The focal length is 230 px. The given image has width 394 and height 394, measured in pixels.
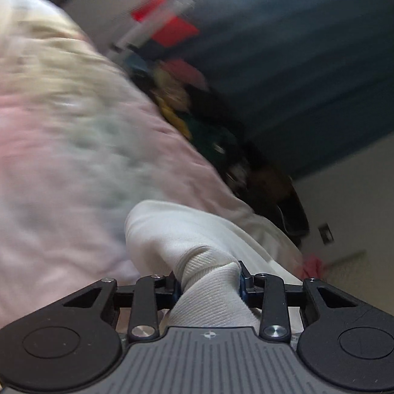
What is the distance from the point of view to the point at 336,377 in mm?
33

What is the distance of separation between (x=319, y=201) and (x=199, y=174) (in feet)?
4.690

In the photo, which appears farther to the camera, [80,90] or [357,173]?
[357,173]

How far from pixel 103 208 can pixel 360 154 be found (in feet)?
6.616

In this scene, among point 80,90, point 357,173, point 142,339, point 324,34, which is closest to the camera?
point 142,339

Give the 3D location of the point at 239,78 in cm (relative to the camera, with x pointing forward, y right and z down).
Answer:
(129.9, 26.2, -77.8)

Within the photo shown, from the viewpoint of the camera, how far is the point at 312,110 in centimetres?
137.0

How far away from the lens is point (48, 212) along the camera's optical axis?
235 millimetres

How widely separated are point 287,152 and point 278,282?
67.80 inches

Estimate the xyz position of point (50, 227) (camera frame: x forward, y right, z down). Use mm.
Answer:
(229, -179, 34)

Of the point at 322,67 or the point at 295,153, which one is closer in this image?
the point at 322,67

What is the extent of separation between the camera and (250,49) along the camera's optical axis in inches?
45.79

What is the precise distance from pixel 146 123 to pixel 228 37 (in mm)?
1075

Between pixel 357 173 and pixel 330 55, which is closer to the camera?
pixel 330 55

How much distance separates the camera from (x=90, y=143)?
0.350 metres

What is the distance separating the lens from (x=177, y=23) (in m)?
0.875

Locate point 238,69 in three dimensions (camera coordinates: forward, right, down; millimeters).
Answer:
(1266, 250, -826)

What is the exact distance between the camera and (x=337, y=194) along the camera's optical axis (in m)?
1.573

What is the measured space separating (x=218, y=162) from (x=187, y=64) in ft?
2.178

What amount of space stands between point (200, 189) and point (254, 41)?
1.128 meters

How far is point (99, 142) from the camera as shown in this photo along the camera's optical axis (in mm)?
368

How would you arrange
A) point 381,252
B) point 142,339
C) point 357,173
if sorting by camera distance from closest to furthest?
point 142,339 → point 381,252 → point 357,173

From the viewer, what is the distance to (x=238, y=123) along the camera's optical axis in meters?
1.382
